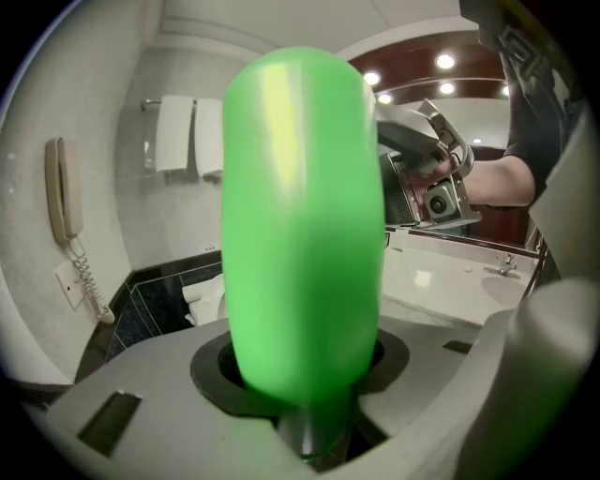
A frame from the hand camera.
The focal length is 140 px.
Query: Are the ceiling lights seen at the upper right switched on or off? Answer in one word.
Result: On
Query: Compare the depth of the point near <303, 215> and the point at <402, 262>; which is closer to the camera?
Result: the point near <303, 215>
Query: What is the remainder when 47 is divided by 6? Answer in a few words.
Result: The remainder is 5
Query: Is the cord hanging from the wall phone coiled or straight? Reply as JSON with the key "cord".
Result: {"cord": "coiled"}
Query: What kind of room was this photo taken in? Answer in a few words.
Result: A bathroom
